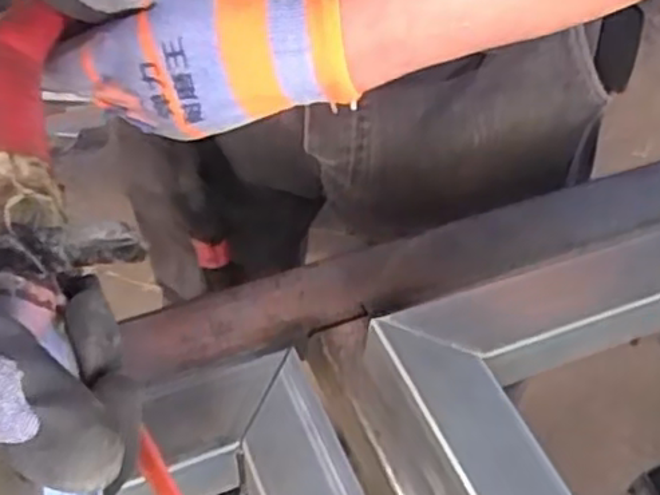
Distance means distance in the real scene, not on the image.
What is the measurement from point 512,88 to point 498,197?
91mm

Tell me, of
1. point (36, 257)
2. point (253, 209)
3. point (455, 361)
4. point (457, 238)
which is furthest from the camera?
point (253, 209)

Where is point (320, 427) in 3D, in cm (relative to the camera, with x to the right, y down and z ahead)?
(-0.4, 7.9, 35.0)

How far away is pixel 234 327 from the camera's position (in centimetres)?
46.1

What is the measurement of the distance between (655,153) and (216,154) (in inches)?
59.81

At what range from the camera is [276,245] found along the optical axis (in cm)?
73.5

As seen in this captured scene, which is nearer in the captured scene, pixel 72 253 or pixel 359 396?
pixel 72 253

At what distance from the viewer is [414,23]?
1.314ft

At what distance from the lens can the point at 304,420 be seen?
352mm

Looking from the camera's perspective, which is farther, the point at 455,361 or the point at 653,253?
the point at 653,253

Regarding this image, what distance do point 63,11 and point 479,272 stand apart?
28.5cm

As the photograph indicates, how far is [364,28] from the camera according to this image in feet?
1.31

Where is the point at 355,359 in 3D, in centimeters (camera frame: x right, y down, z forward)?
(1.4, 6.2, 43.8)

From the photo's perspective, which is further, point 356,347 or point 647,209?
point 647,209

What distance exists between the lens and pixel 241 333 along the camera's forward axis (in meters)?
0.46

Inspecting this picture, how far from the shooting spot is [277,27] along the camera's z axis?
397 mm

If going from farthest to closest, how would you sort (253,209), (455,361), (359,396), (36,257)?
(253,209) > (359,396) > (455,361) > (36,257)

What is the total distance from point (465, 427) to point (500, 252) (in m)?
0.19

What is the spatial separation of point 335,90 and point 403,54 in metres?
0.04

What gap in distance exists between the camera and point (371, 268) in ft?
1.64

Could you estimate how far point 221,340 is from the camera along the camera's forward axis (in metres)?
0.45

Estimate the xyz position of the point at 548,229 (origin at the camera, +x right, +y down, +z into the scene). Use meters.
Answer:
(0.147, -0.012, 0.536)

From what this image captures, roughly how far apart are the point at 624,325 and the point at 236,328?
215 millimetres
